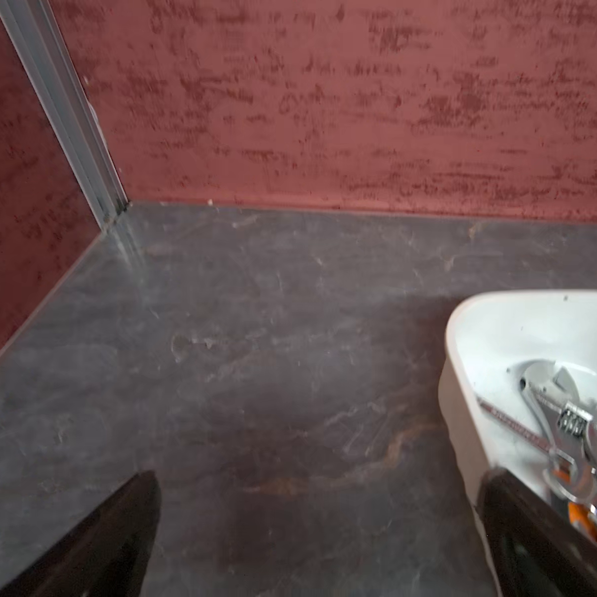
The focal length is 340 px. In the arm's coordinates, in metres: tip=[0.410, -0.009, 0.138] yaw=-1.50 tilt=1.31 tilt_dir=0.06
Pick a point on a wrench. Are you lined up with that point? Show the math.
Wrench: pixel (553, 408)
Where the gripper would land, going straight down: (315, 583)
Gap right in the image ≈ 0.168 m
Gap up in the image ≈ 0.090 m
Image right, in the arm's axes = (cos(yaw), sin(yaw)) = (cos(-1.50), sin(-1.50)) = (0.071, -0.997)
Image up, in the arm's axes = (-sin(yaw), cos(yaw)) = (0.997, 0.071)
Move = gap right × image right + gap up × image up = 0.168 × (0.071, -0.997) + 0.090 × (0.997, 0.071) = (0.102, -0.161) m
Goal = tip + move = (0.410, -0.009) + (0.102, -0.161) = (0.512, -0.170) m
Distance to move = √(0.102² + (-0.161)²) = 0.191 m
Lined up (within 0.02 m)? 0.191 ≥ 0.02, so no
